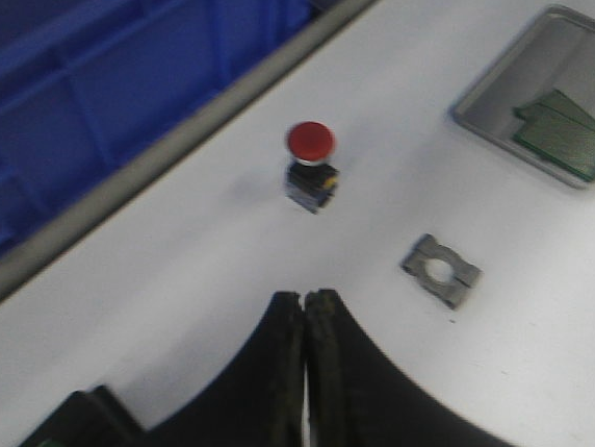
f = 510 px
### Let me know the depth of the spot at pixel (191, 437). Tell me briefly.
The spot at pixel (191, 437) is at a depth of 61 millimetres.

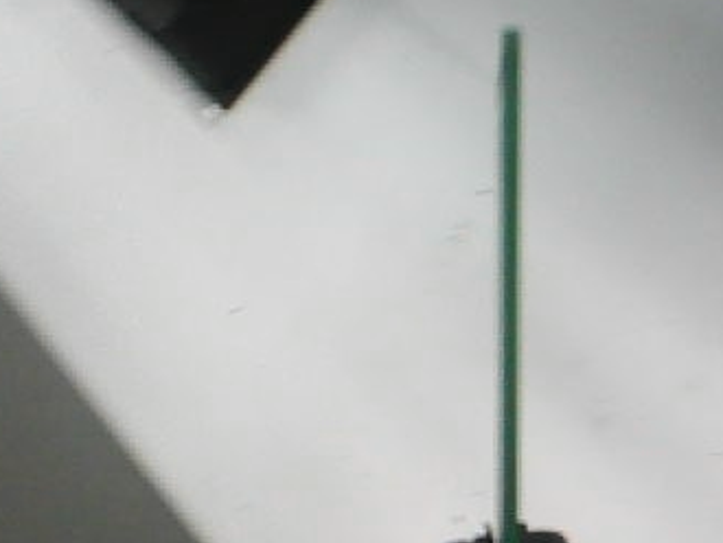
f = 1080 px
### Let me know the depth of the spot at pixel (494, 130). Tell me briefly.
The spot at pixel (494, 130) is at a depth of 346 millimetres.

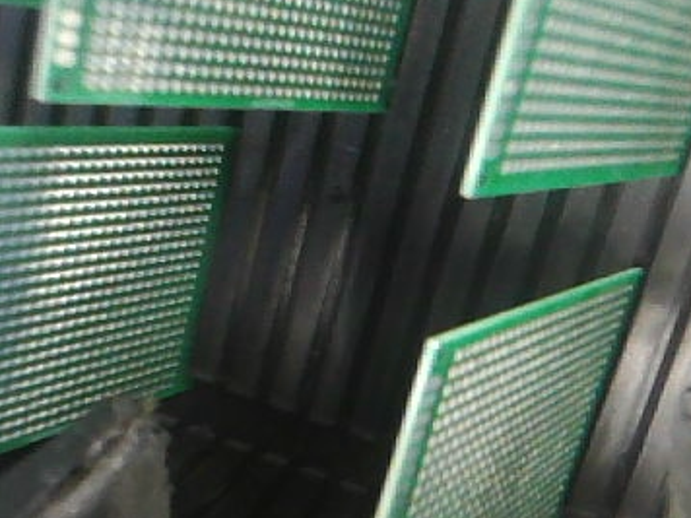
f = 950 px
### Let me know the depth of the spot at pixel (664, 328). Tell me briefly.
The spot at pixel (664, 328) is at a depth of 178 millimetres.

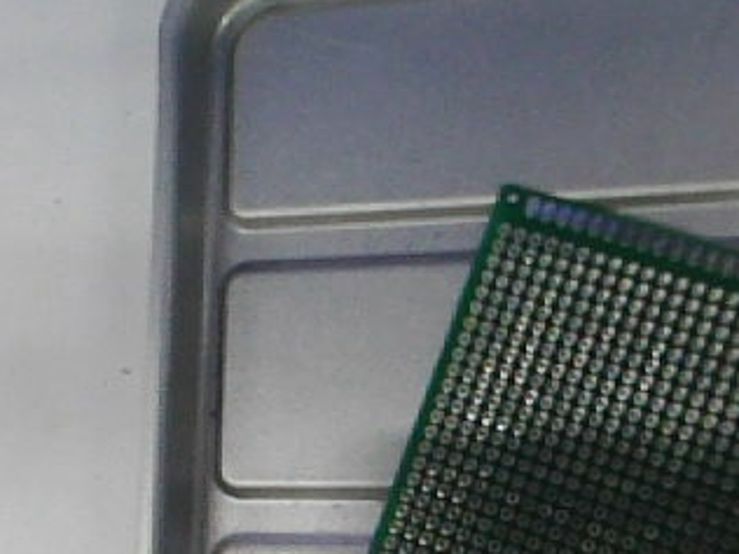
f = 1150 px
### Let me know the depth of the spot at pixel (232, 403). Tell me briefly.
The spot at pixel (232, 403) is at a depth of 189 millimetres.

